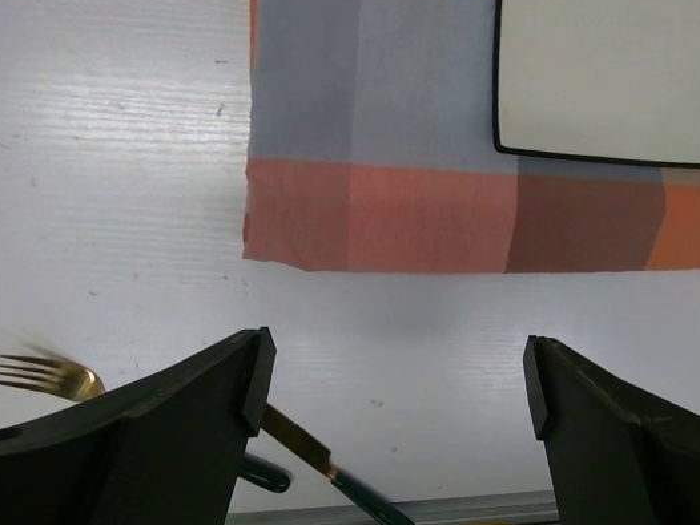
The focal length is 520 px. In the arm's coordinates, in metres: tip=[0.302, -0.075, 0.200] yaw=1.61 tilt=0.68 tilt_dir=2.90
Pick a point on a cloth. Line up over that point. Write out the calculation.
Cloth: at (379, 174)
Going straight down, the gripper lands at: (345, 248)
Gap right in the image: about 0.022 m
Gap up in the image: about 0.044 m
Image right, in the arm's axes = (cos(yaw), sin(yaw)) = (cos(1.61), sin(1.61)) = (-0.039, 0.999)
Image up, in the arm's axes = (-sin(yaw), cos(yaw)) = (-0.999, -0.039)
Move = gap right * image right + gap up * image up = 0.022 * (-0.039, 0.999) + 0.044 * (-0.999, -0.039) = (-0.045, 0.020) m
Target = tip + move = (0.302, -0.075) + (-0.045, 0.020) = (0.257, -0.055) m
Length of the move = sqrt((-0.045)^2 + 0.020^2) = 0.049 m
Lined up already (within 0.02 m)? 0.049 >= 0.02, so no
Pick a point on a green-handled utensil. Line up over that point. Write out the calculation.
Green-handled utensil: at (312, 451)
Going straight down, the gripper lands at: (345, 248)
Gap right in the image: about -0.026 m
Gap up in the image: about -0.145 m
Image right, in the arm's axes = (cos(yaw), sin(yaw)) = (cos(1.61), sin(1.61)) = (-0.039, 0.999)
Image up, in the arm's axes = (-sin(yaw), cos(yaw)) = (-0.999, -0.039)
Move = gap right * image right + gap up * image up = -0.026 * (-0.039, 0.999) + (-0.145) * (-0.999, -0.039) = (0.146, -0.020) m
Target = tip + move = (0.302, -0.075) + (0.146, -0.020) = (0.448, -0.095) m
Length of the move = sqrt(0.146^2 + (-0.020)^2) = 0.147 m
Lined up already (within 0.02 m)? 0.147 >= 0.02, so no
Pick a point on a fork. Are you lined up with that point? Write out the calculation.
Fork: at (48, 374)
Going straight down, the gripper lands at: (345, 248)
Gap right in the image: about -0.180 m
Gap up in the image: about -0.073 m
Image right, in the arm's axes = (cos(yaw), sin(yaw)) = (cos(1.61), sin(1.61)) = (-0.039, 0.999)
Image up, in the arm's axes = (-sin(yaw), cos(yaw)) = (-0.999, -0.039)
Move = gap right * image right + gap up * image up = -0.180 * (-0.039, 0.999) + (-0.073) * (-0.999, -0.039) = (0.080, -0.177) m
Target = tip + move = (0.302, -0.075) + (0.080, -0.177) = (0.382, -0.252) m
Length of the move = sqrt(0.080^2 + (-0.177)^2) = 0.194 m
Lined up (within 0.02 m)? 0.194 >= 0.02, so no
